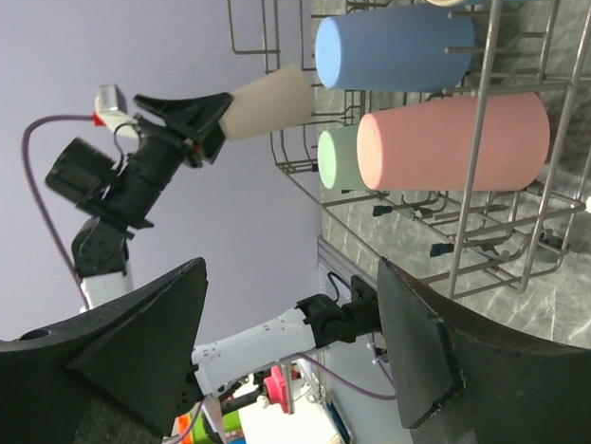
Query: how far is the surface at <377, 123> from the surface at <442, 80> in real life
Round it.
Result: About 13 cm apart.
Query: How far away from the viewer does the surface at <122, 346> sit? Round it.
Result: 8 cm or so.
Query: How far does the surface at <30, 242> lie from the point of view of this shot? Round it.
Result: 73 cm from the camera.
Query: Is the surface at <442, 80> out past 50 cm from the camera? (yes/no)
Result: No
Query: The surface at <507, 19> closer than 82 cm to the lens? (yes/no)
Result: Yes
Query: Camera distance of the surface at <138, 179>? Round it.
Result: The surface at <138, 179> sits about 47 cm away.
